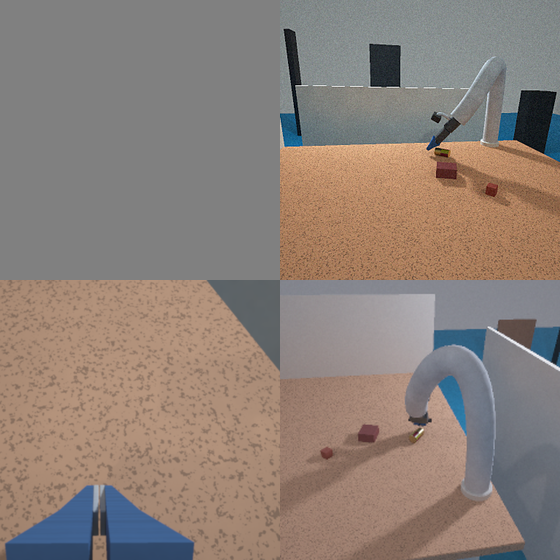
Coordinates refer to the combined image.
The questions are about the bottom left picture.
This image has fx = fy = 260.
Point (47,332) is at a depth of 0.20 m.
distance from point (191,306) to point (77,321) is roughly 0.10 m
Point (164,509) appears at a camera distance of 0.15 m.
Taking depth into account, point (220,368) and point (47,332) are 0.14 m apart.
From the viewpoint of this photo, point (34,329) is 0.20 m away.
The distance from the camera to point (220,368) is 0.20 m.
